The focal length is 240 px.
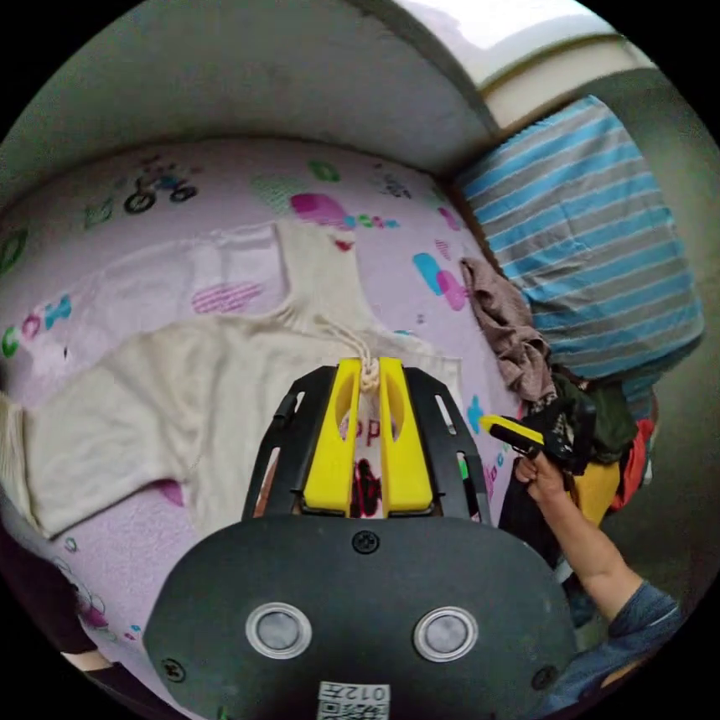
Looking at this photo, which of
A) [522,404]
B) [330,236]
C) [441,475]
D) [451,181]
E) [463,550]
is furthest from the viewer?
[451,181]

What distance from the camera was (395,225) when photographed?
1.598ft

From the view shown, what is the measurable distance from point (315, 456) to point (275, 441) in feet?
0.053

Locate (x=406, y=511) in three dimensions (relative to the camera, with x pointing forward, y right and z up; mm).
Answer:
(60, 14, -44)

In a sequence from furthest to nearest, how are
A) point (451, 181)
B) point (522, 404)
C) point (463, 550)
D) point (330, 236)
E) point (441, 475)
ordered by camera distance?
point (451, 181)
point (522, 404)
point (330, 236)
point (441, 475)
point (463, 550)

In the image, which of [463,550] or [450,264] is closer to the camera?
[463,550]

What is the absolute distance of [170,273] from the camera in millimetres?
207

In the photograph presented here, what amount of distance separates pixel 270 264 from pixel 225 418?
0.658ft

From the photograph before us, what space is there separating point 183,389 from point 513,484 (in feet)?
2.309

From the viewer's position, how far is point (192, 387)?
19.7 centimetres

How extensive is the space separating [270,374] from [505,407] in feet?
1.941

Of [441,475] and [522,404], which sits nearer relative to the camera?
[441,475]

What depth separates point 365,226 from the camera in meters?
0.420

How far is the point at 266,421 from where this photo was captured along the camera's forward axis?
0.750 ft

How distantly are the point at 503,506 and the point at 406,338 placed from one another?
50.1 centimetres

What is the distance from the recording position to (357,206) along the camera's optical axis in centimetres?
42.9

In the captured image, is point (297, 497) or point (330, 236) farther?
point (330, 236)

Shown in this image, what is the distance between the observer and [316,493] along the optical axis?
0.062 meters

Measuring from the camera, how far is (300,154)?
387 mm

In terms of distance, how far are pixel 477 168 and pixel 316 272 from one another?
90.7cm

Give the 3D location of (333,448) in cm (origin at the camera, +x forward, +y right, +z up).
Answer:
(7.6, -0.9, -3.0)

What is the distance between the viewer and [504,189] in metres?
0.653

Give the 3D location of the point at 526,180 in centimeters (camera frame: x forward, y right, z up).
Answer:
(57.7, 61.1, 65.8)
